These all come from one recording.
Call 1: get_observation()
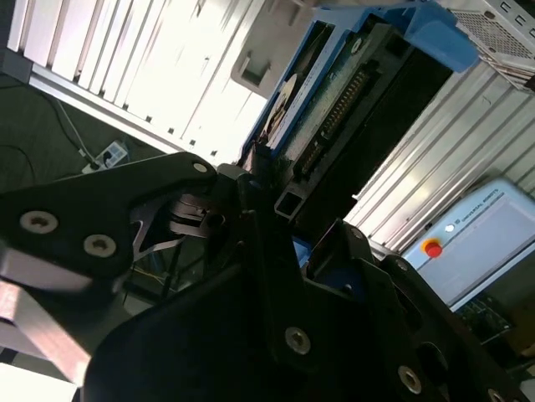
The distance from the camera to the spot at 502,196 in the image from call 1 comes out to sixty centimetres.
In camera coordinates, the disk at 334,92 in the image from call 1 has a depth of twelve centimetres.
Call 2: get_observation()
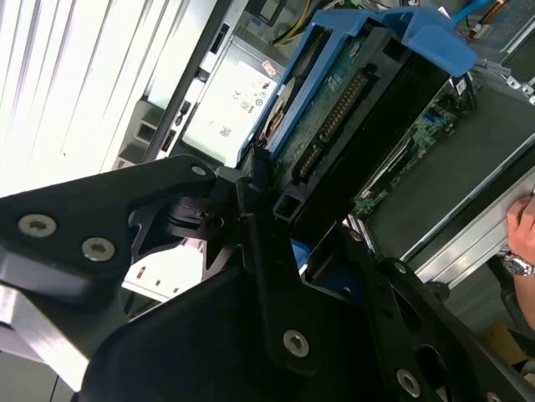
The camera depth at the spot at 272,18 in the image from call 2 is thirty centimetres.
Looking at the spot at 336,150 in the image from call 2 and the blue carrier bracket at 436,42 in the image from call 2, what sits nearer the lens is the blue carrier bracket at 436,42 in the image from call 2.
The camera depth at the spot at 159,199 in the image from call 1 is nine centimetres.
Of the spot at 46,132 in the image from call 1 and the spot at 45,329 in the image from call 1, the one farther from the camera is the spot at 46,132 in the image from call 1.
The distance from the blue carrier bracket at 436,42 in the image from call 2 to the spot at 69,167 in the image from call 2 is fifty-eight centimetres.
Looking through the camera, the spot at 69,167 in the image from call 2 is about fifty-four centimetres away.
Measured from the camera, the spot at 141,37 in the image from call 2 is forty-four centimetres away.
